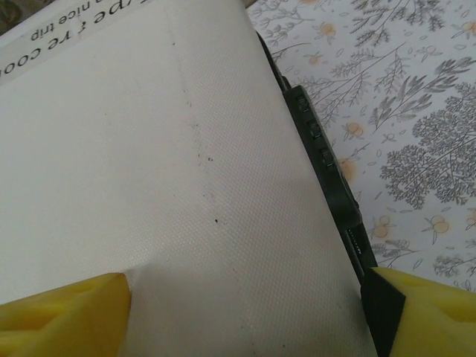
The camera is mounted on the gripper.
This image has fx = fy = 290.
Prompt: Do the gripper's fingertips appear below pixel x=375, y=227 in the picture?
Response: Yes.

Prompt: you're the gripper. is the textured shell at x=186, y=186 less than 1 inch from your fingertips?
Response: No.

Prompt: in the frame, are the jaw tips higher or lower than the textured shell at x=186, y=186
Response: Lower.

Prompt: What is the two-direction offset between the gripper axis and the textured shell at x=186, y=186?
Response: Left by 21 mm, up by 26 mm.

